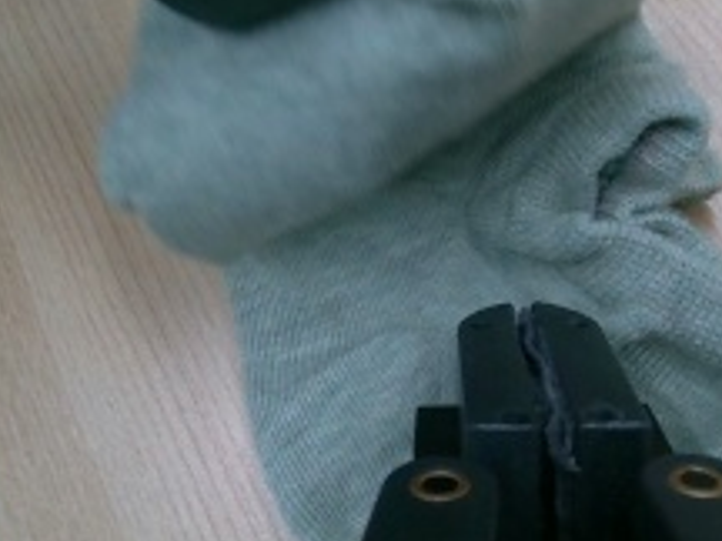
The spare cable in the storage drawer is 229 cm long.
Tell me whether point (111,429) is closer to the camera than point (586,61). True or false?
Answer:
False.
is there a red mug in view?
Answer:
No, there's no red mug in view.
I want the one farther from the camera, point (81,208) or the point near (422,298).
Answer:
Point (81,208).
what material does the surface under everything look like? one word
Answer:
Wood
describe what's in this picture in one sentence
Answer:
A black gripper is over a crumpled grey-green knit fabric item lying on a light wood-grain surface.
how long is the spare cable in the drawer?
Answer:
229 cm
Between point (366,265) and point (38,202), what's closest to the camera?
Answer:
Point (366,265).
